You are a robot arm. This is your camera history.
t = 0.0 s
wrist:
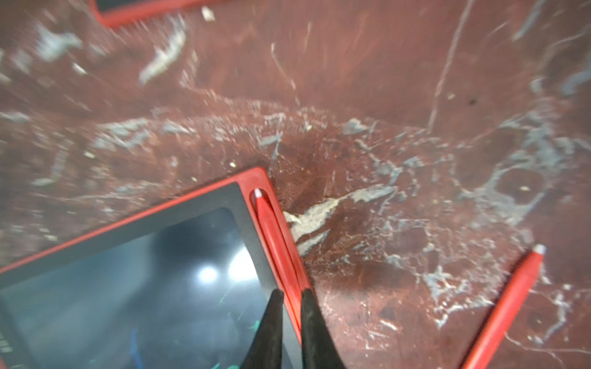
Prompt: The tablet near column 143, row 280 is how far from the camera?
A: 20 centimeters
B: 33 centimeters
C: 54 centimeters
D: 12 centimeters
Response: D: 12 centimeters

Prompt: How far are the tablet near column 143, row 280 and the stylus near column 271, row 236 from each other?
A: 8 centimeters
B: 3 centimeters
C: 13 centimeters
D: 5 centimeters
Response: A: 8 centimeters

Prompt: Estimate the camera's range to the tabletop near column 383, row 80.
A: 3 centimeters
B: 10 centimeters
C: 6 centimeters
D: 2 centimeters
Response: B: 10 centimeters

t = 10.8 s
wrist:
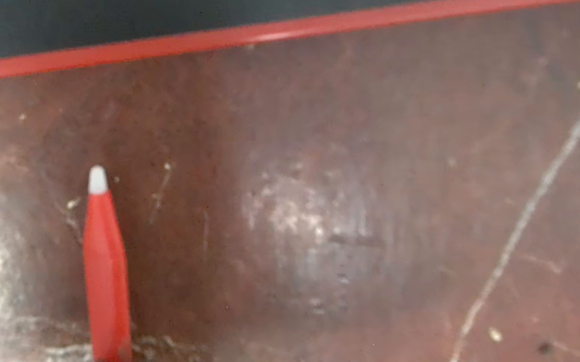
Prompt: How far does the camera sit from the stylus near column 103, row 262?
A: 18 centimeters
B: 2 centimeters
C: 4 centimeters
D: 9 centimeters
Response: D: 9 centimeters

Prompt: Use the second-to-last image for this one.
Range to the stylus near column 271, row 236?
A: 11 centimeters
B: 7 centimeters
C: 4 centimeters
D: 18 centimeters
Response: A: 11 centimeters

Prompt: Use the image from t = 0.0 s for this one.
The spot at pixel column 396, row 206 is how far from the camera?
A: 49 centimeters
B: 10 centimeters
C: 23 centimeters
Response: B: 10 centimeters

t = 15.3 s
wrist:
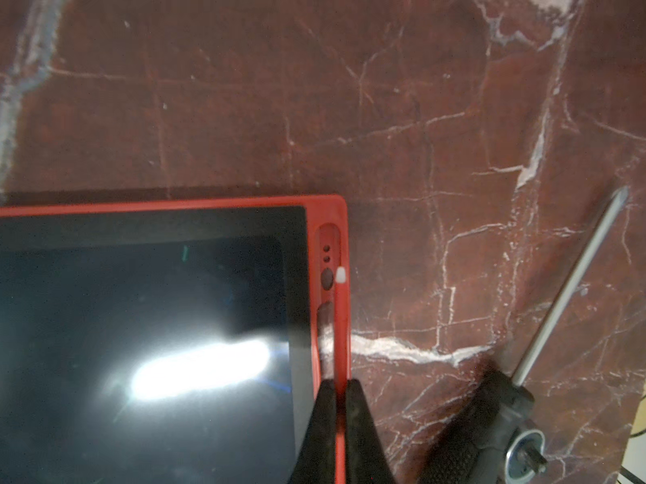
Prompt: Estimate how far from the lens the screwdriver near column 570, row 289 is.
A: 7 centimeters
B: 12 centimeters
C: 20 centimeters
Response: B: 12 centimeters

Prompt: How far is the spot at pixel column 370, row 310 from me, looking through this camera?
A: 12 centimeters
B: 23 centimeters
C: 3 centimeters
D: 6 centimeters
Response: A: 12 centimeters

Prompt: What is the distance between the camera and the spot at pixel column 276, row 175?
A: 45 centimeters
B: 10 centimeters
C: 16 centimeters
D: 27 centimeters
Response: B: 10 centimeters

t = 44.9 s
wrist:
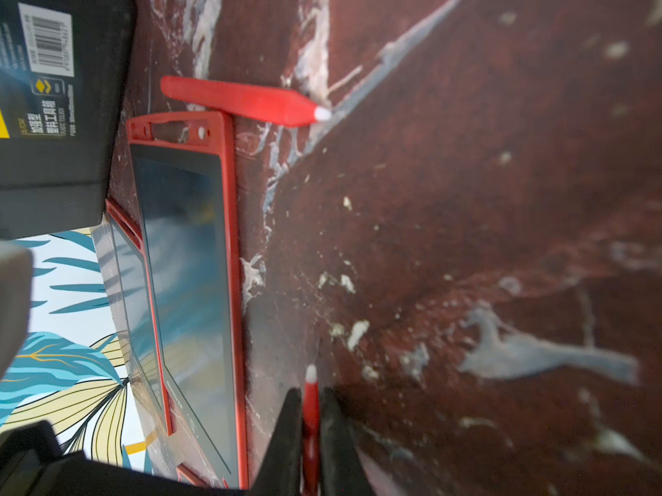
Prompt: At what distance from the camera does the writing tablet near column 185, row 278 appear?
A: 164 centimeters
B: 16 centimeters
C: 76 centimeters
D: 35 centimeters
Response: B: 16 centimeters

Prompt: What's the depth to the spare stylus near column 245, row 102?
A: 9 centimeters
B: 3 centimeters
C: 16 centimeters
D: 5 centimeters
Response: A: 9 centimeters

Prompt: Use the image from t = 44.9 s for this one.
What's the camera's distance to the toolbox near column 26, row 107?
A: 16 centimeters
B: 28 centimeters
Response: A: 16 centimeters

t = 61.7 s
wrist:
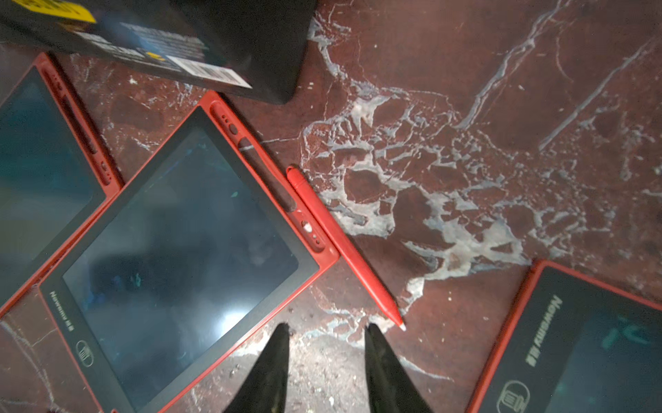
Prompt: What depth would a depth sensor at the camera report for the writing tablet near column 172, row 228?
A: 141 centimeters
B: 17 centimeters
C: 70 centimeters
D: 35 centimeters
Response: B: 17 centimeters

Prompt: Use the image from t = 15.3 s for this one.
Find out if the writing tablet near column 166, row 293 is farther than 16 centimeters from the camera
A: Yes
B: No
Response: B: No

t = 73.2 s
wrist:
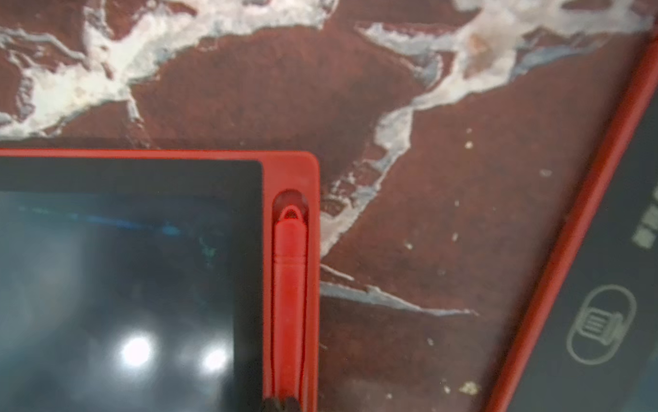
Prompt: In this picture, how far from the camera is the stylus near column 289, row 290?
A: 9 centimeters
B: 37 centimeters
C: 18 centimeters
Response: A: 9 centimeters

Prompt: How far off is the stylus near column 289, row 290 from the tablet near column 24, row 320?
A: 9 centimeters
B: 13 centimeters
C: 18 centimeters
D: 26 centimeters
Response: A: 9 centimeters

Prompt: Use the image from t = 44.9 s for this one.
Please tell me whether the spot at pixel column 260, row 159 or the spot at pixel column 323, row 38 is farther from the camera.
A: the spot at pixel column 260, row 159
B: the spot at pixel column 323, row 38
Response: A: the spot at pixel column 260, row 159

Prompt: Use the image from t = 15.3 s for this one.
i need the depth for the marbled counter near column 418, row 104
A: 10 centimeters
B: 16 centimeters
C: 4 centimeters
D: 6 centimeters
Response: A: 10 centimeters

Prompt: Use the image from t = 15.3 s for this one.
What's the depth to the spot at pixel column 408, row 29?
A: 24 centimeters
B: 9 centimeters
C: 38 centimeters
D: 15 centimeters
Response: B: 9 centimeters

